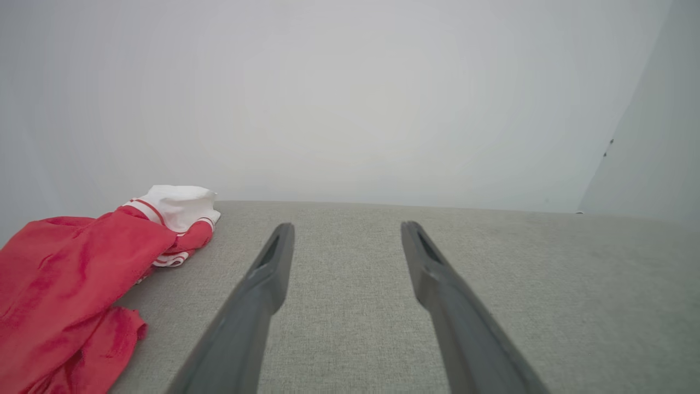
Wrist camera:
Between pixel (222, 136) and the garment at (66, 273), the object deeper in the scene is pixel (222, 136).
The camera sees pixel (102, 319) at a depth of 0.21 m.
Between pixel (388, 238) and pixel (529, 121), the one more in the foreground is pixel (388, 238).
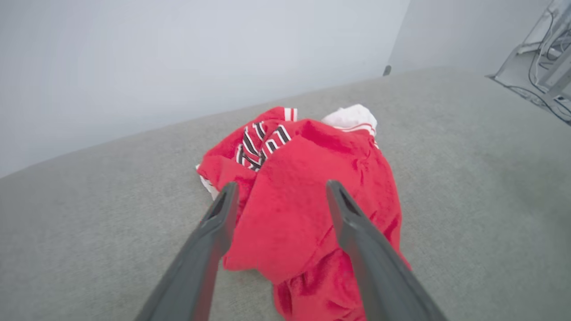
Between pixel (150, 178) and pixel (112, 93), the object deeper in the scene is pixel (112, 93).
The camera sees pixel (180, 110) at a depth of 0.49 m.
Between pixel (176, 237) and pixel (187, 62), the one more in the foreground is pixel (176, 237).
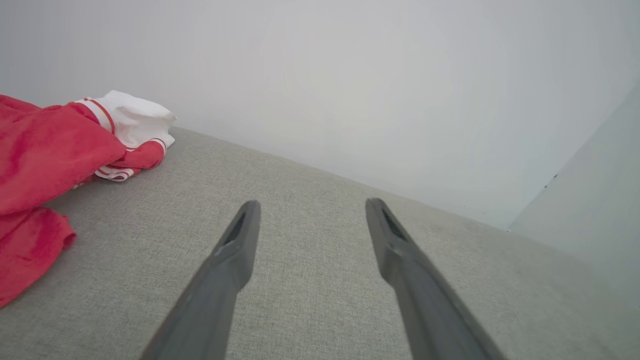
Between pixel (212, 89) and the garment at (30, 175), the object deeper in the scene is pixel (212, 89).
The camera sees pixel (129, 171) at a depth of 0.28 m.
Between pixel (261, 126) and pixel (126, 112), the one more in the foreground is pixel (126, 112).
